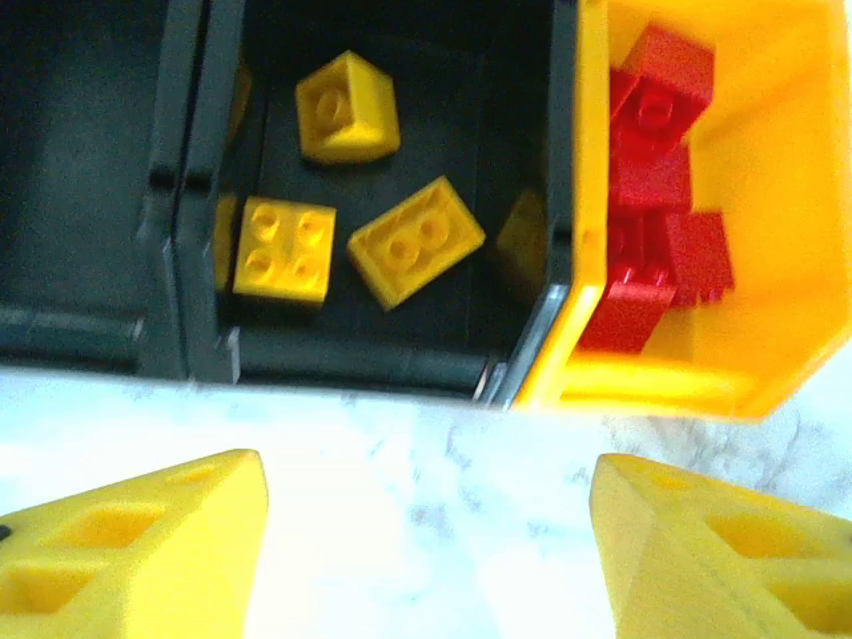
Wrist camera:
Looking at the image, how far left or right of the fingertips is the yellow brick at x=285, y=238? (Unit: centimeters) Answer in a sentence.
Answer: The lateral shift required before the jaws line up with the yellow brick at x=285, y=238 is 5.2 centimeters left.
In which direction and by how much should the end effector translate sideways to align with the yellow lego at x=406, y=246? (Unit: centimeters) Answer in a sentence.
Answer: To be in line with the yellow lego at x=406, y=246, the fingertips should slide 1.1 centimeters left.
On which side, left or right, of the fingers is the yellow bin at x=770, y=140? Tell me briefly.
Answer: The yellow bin at x=770, y=140 lies to the gripper's right.
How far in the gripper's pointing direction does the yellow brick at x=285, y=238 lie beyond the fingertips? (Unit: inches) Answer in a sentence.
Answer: Moving straight along its axis, the tool tip reaches the level of the yellow brick at x=285, y=238 after 4.1 inches.
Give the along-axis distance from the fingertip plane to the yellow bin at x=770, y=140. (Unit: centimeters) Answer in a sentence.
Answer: The forward offset of the yellow bin at x=770, y=140 from the gripper's fingertips along the gripper's pointing direction is 17.5 centimeters.
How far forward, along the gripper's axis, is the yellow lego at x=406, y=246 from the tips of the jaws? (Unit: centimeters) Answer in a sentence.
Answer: Looking down the gripper's axis, the fingertips are behind the yellow lego at x=406, y=246 by 13.3 centimeters.
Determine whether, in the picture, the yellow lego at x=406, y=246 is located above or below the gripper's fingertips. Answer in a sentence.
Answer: In the picture, the yellow lego at x=406, y=246 is above the gripper's fingertips.
